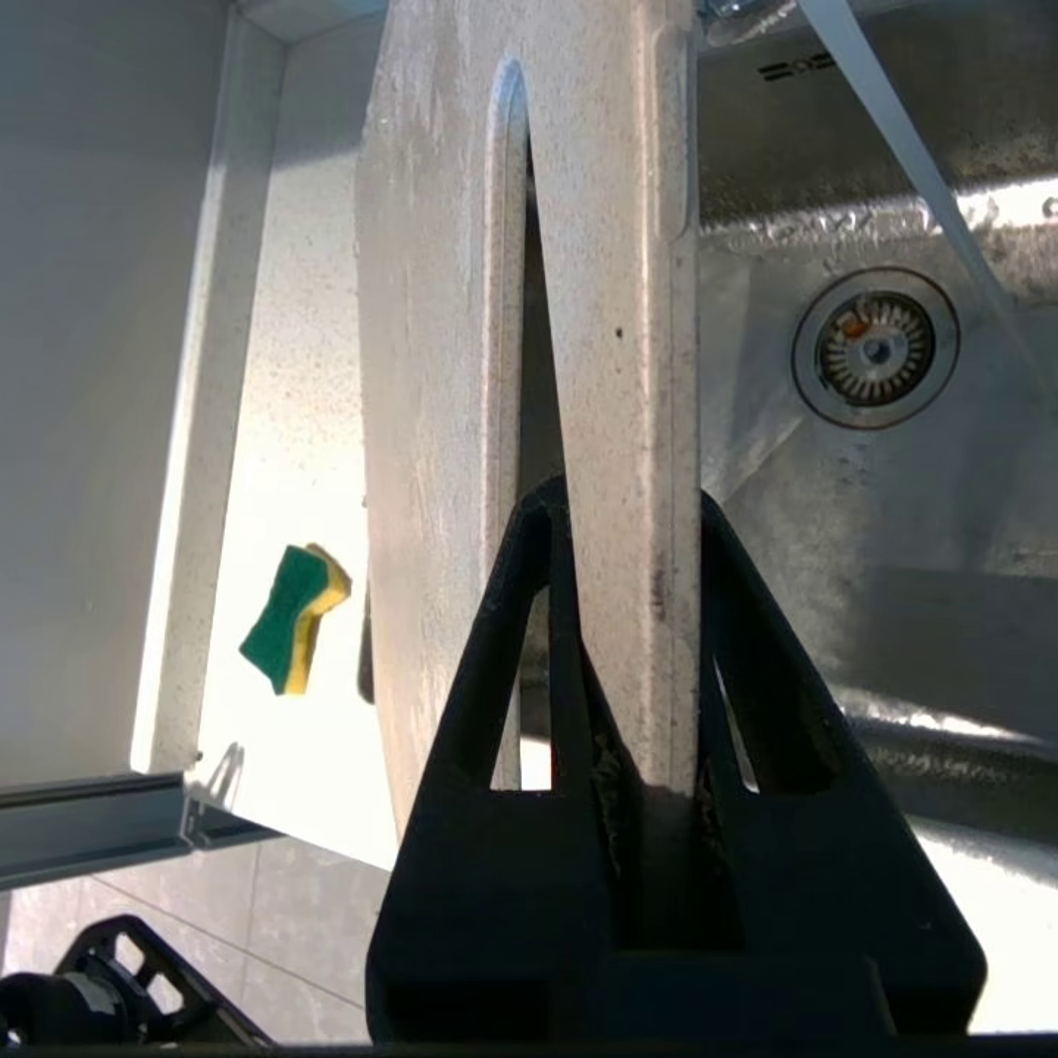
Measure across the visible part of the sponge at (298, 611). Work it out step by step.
Physical size ≈ 10.2 cm
Edge pixels: (268, 676), (326, 552)
Apparent size = √((326 − 268)² + (676 − 552)²) = 137 px
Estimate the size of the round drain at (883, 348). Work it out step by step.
Physical size ≈ 11.5 cm
Edge pixels: (794, 348), (955, 348)
Apparent size = 955 − 794 = 161 px
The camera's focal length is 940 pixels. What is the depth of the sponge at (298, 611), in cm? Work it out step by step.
Depth = focal length × physical size ÷ apparent size = 940 × 10.2 ÷ 137 = 70.0 cm
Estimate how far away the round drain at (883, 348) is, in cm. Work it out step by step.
Depth = focal length × physical size ÷ apparent size = 940 × 11.5 ÷ 161 = 67.1 cm
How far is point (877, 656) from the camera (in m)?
0.66
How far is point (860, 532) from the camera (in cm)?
67.8
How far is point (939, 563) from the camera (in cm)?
64.2
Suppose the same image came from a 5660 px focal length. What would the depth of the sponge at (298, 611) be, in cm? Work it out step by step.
Depth = focal length × physical size ÷ apparent size = 5660 × 10.2 ÷ 137 = 421.4 cm
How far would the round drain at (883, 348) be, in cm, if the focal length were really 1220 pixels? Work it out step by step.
Depth = focal length × physical size ÷ apparent size = 1220 × 11.5 ÷ 161 = 87.1 cm
